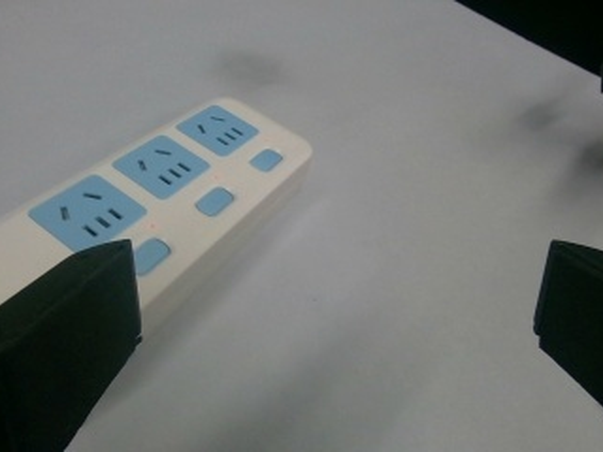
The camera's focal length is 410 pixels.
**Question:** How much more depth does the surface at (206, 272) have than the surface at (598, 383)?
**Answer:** approximately 113 mm

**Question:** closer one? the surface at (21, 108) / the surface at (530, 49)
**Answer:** the surface at (21, 108)

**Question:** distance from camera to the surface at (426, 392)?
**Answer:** approximately 182 mm

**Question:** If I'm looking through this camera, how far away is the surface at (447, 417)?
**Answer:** approximately 176 mm

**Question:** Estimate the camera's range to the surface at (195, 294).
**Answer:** approximately 187 mm

